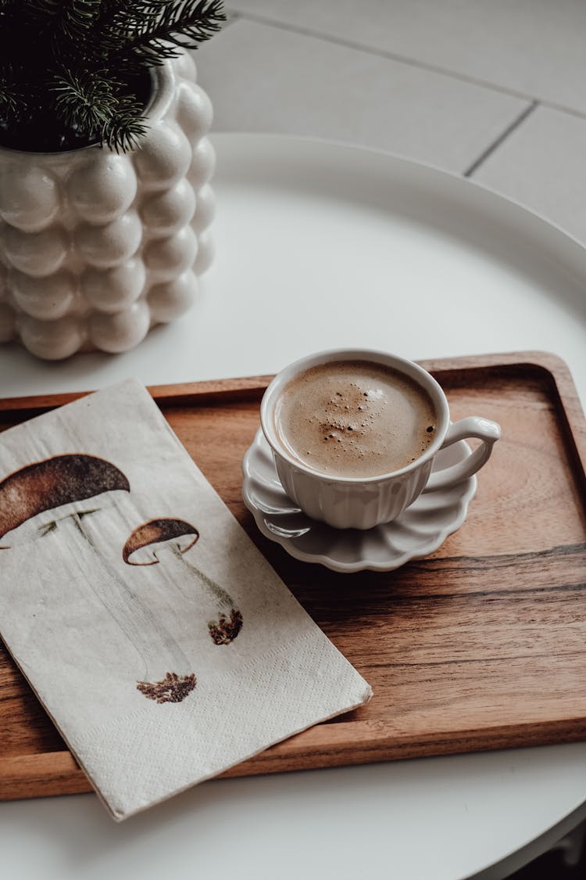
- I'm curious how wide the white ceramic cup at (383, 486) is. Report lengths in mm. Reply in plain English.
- Something like 95mm.
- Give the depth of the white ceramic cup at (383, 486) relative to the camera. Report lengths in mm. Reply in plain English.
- It's about 593mm away.
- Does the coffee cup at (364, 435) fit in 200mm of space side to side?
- Yes
